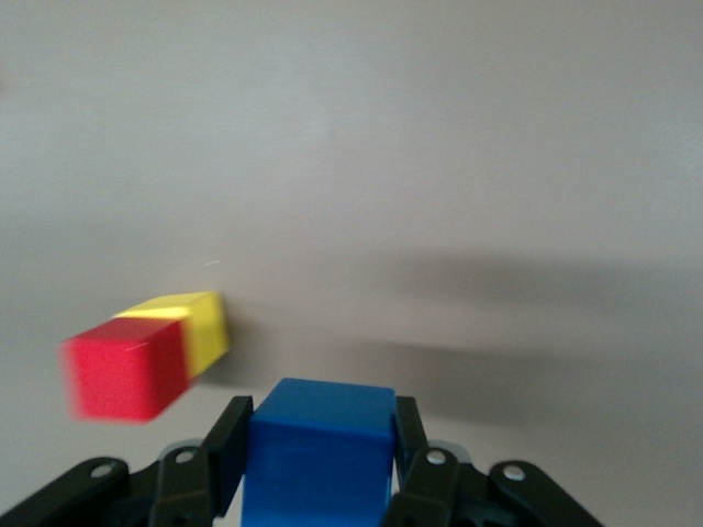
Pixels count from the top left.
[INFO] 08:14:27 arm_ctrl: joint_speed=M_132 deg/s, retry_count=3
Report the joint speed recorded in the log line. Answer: The recorded joint speed is M_132 deg/s.
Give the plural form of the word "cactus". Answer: Cacti or cactuses
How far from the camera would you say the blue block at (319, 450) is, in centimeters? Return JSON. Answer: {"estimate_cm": 13.2}
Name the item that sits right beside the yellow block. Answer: The red block is right next to the yellow one.
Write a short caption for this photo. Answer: Gripper and colored blocks
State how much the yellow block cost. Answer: Can't tell from a photo
